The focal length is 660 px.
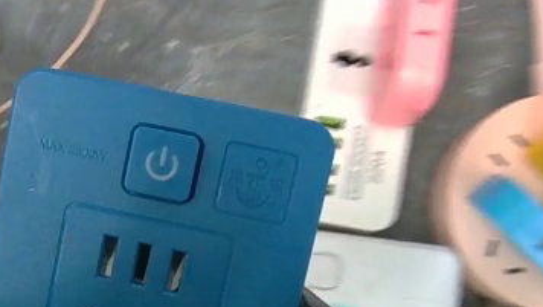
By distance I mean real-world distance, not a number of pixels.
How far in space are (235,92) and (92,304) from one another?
247 millimetres

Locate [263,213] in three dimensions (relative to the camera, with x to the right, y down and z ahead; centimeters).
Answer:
(-0.2, 1.0, 11.6)

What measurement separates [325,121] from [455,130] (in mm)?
74

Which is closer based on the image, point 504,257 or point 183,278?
point 183,278

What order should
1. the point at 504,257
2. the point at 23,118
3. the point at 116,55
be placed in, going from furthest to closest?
the point at 116,55 > the point at 504,257 > the point at 23,118

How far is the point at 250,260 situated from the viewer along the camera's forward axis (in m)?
0.12

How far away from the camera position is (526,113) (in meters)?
0.33

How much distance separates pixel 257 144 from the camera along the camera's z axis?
0.12 m

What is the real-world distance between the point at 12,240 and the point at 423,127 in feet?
0.89

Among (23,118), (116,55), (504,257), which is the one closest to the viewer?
(23,118)

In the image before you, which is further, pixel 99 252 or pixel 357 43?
pixel 357 43

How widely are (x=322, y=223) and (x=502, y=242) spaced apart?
0.08 meters

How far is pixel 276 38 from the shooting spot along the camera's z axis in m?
0.36

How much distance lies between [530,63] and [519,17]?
0.079 ft

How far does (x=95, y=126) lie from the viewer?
0.371 feet

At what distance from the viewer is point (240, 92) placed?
35.4 centimetres

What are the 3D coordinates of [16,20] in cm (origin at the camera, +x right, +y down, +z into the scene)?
(-14.1, -7.4, 35.4)

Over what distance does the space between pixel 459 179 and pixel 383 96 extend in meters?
0.06

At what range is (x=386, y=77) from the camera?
0.29 meters

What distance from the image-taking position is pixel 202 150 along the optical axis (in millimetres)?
114

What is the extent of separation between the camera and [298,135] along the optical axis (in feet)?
0.38

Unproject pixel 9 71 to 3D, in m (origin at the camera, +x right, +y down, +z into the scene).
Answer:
(-0.143, -0.046, 0.349)

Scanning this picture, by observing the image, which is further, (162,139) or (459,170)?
(459,170)
